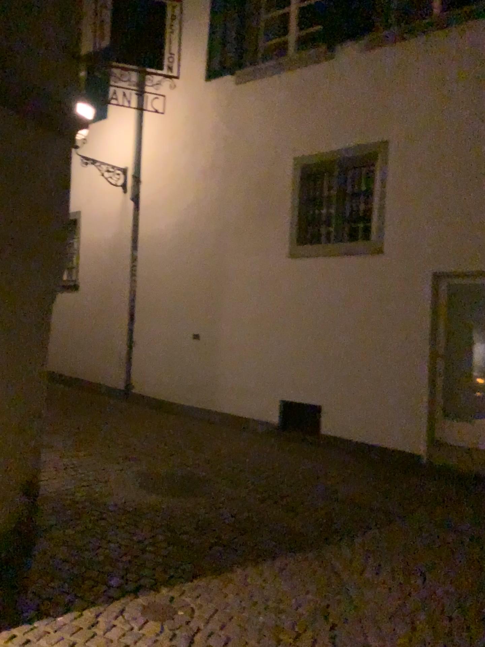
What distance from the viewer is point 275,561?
11.9 feet

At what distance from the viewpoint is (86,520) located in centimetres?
400

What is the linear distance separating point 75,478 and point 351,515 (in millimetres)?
2480

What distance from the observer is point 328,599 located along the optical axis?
321cm

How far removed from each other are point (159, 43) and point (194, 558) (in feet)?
12.0

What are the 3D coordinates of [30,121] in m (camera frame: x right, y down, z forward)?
(-1.32, -1.21, 3.33)

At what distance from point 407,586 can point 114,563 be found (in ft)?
6.15

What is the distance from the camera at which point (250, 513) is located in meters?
4.47

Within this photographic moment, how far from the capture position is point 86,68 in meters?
3.82

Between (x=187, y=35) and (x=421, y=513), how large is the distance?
14.6ft

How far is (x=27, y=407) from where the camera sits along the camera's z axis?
3.41 m

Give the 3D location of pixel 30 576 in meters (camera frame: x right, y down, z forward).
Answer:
(-1.25, 1.53, 3.15)

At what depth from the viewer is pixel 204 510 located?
4.44 m

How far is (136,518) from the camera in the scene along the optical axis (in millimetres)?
4152

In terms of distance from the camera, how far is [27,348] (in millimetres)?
3412

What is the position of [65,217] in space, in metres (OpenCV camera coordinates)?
(-1.22, -0.69, 3.71)
